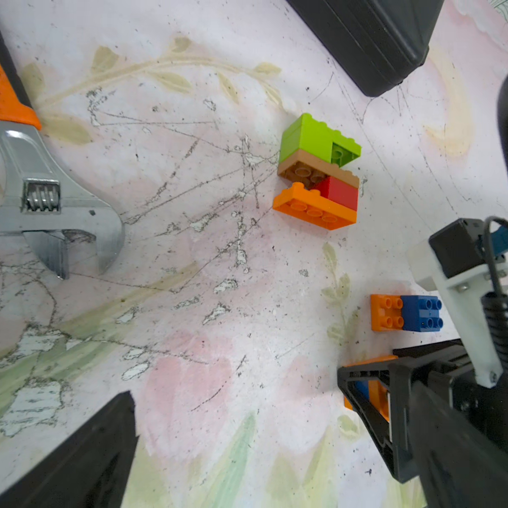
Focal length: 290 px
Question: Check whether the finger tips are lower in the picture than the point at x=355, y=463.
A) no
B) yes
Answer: A

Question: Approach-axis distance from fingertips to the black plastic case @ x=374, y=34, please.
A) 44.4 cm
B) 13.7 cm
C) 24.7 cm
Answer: C

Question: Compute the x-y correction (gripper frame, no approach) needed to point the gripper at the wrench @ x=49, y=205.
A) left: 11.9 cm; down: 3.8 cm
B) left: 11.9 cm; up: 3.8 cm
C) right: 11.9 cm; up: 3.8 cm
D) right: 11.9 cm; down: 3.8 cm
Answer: B

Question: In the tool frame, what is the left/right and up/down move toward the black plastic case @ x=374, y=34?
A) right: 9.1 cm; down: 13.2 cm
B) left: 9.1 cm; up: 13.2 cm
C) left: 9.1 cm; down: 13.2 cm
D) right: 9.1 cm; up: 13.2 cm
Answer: D

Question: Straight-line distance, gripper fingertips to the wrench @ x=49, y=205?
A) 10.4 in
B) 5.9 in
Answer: B

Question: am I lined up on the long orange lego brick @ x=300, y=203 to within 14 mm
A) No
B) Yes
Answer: A

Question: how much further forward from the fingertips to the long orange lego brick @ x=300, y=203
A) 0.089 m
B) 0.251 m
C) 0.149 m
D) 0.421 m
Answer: C

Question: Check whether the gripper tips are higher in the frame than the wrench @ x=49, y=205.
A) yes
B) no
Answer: B

